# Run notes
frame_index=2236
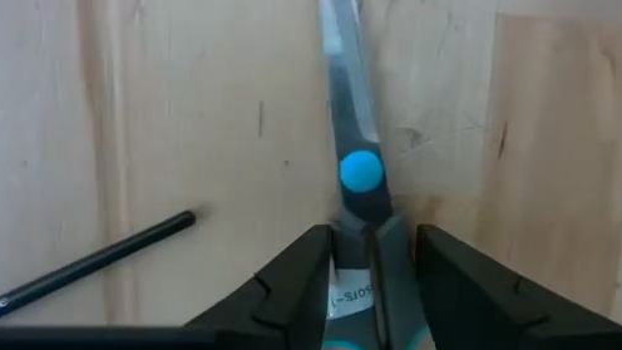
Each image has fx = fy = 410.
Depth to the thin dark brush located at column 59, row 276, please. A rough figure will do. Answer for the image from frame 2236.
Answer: 110 mm.
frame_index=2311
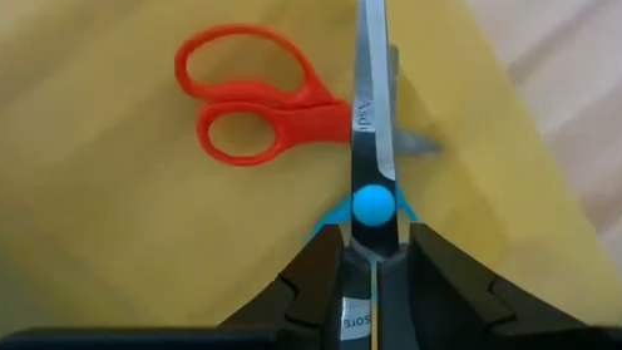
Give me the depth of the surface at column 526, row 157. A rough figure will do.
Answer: 208 mm.
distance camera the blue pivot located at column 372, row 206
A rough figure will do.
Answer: 95 mm.
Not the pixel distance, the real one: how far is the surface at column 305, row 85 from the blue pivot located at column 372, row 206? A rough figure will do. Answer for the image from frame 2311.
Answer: 86 mm.
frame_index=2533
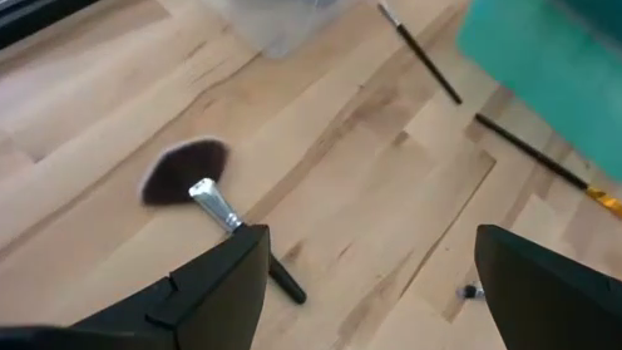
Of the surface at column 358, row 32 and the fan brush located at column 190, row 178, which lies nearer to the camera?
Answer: The fan brush located at column 190, row 178.
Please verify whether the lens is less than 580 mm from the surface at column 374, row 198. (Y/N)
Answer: Y.
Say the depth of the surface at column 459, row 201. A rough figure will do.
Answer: 354 mm.
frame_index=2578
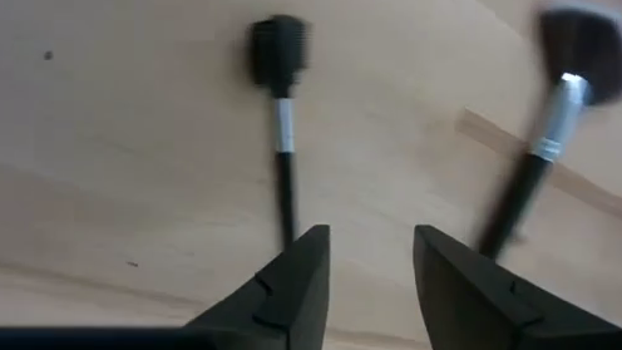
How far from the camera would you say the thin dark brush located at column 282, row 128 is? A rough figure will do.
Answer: 159 mm.
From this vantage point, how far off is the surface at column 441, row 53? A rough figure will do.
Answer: 175 mm.
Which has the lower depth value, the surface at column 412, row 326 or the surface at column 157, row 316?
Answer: The surface at column 157, row 316.
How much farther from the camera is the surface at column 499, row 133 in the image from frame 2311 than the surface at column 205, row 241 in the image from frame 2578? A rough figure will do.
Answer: 42 mm.
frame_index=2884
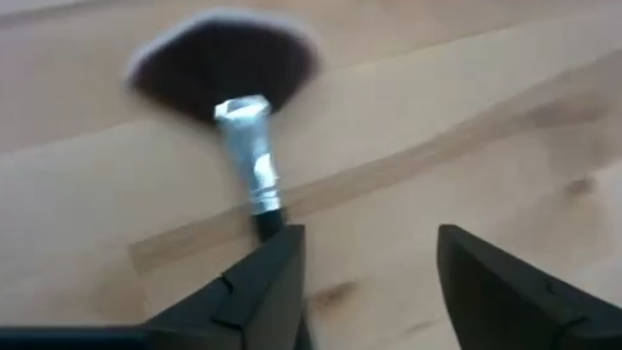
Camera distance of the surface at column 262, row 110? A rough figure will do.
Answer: 165 mm.
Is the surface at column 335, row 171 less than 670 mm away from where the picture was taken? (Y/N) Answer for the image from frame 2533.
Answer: Y.
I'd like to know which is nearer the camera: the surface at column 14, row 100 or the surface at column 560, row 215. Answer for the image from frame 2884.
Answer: The surface at column 14, row 100.
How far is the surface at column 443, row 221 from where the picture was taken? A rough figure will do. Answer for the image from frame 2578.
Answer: 196 mm.
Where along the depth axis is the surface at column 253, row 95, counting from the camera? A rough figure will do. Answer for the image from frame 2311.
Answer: 164 mm.
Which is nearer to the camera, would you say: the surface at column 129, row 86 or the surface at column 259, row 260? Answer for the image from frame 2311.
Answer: The surface at column 129, row 86.
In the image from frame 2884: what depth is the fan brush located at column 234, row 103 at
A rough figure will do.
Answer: 161 mm.
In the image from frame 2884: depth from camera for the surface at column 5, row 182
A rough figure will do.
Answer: 147 mm.
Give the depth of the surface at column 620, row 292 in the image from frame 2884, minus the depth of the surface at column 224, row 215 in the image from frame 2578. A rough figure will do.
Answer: 47 mm.
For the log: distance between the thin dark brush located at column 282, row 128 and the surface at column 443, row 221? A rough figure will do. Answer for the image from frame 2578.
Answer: 94 mm.
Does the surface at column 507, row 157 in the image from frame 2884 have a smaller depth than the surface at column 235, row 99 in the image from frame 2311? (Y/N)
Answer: N.
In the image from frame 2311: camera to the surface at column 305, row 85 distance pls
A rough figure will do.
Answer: 167 mm.
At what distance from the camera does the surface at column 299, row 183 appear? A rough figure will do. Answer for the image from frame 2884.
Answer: 171 mm.
